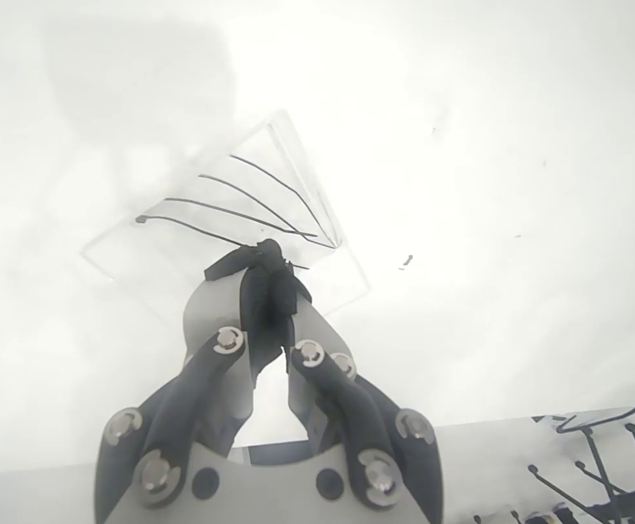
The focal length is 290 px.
- How far away from the viewer does the small black scrap seen at (410, 256) sit (cm)?
- 20.4 cm
- Work out how far the spot at (436, 468) is from the camera's viewpoint. I need it in cm.
- 7.0 cm
- I wonder if the spot at (408, 228) is further away from the camera than the spot at (473, 457).
- nope
